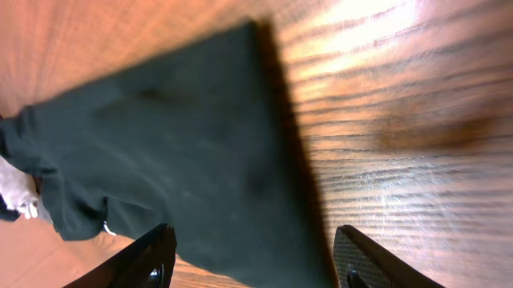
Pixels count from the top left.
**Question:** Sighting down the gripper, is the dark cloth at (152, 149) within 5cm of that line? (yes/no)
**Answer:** No.

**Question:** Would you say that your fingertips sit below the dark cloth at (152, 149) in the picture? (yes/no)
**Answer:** Yes.

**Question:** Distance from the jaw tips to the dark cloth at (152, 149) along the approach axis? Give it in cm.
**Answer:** Depth-wise, along the approach, the dark cloth at (152, 149) lies in front of the fingers by 9.6cm.

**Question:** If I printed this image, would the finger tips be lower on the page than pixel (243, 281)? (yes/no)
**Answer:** No.

